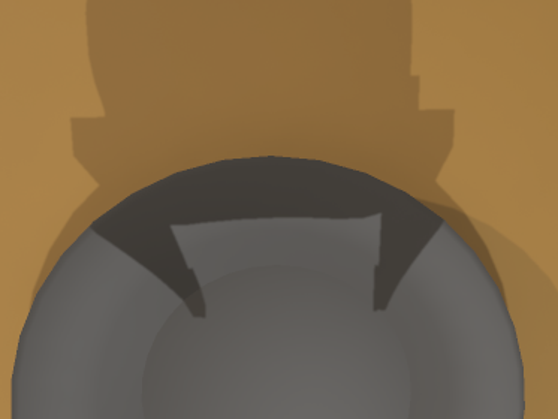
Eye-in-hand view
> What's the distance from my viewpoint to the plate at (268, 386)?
about 21.6 cm
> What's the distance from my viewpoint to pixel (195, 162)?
about 21.6 cm
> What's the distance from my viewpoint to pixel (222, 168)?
about 19.4 cm
